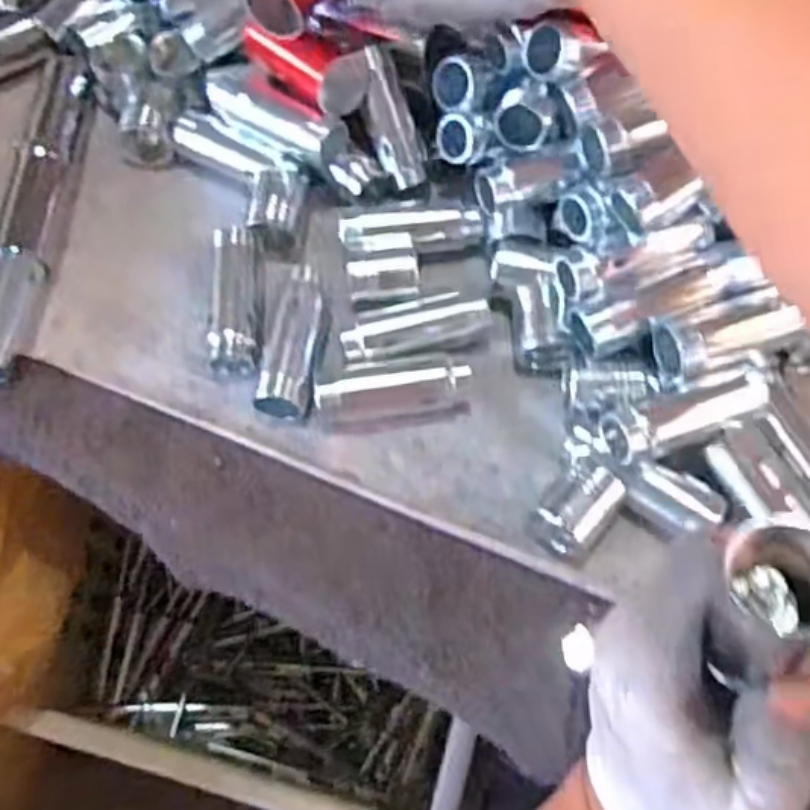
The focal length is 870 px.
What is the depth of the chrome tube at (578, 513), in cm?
36.5
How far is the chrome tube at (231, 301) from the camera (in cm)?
41.2
